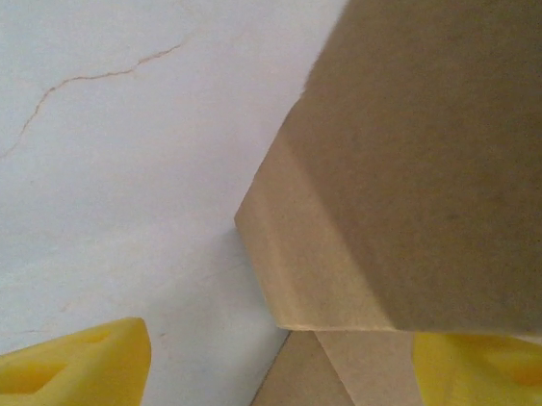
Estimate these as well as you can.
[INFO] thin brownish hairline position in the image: (91, 76)
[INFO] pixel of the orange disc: Not in this picture
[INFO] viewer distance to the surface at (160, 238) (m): 0.176
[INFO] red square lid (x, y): Not in frame
